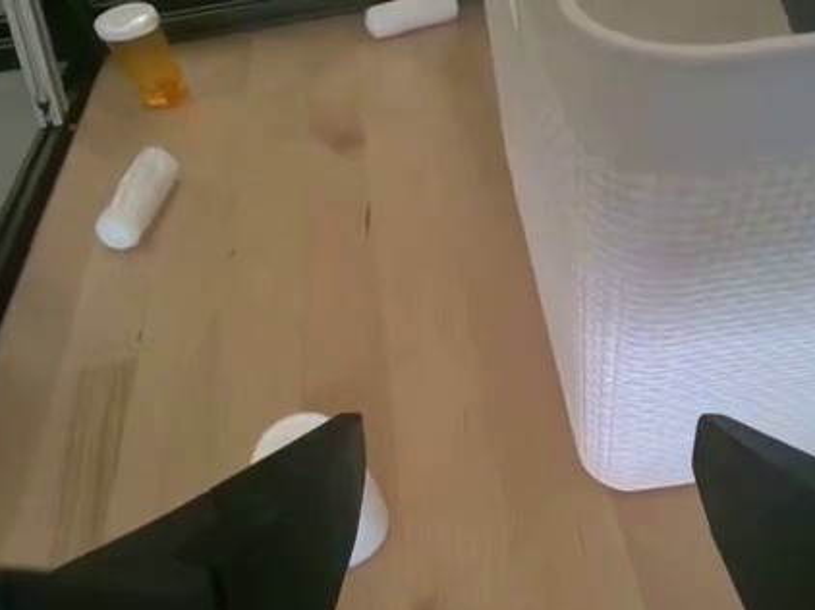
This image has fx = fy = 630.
**Question:** Find the distance between the white bottle at column 151, row 176 and the camera. Round it. Tell me briefly.
**Answer:** The camera is 0.42 meters from the white bottle at column 151, row 176.

**Question:** Is the white bottle at column 151, row 176 sitting left or right of the fingertips? Tell me briefly.
**Answer:** That's left.

**Question:** Which one, up or down in the camera frame, makes the tool point straight at the white bottle at column 151, row 176? Tell me briefly.
**Answer:** I'd say up.

